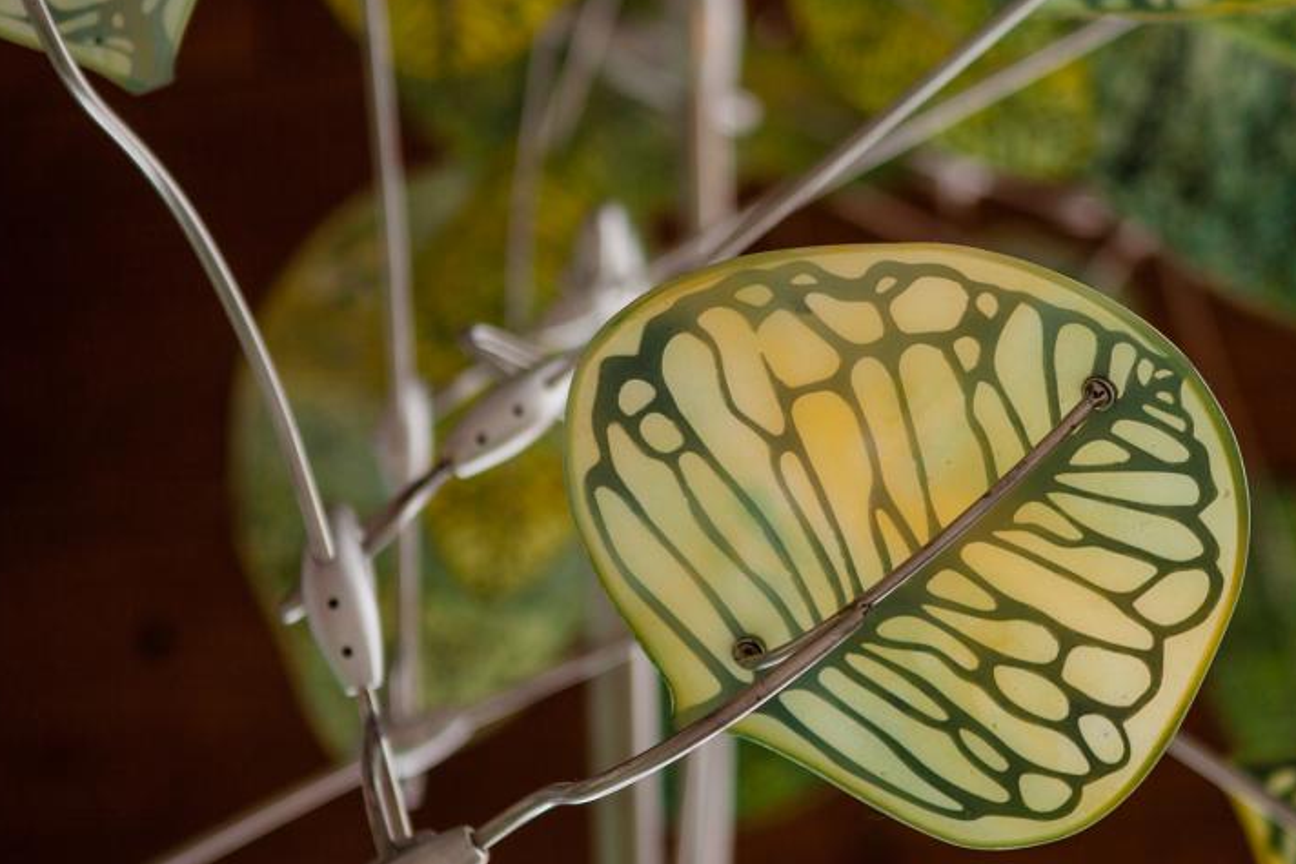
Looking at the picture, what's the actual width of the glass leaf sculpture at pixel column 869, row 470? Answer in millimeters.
The glass leaf sculpture at pixel column 869, row 470: about 132 mm.
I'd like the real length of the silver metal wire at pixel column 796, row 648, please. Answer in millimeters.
around 142 mm
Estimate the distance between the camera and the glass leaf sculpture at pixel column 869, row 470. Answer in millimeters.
About 416 mm.
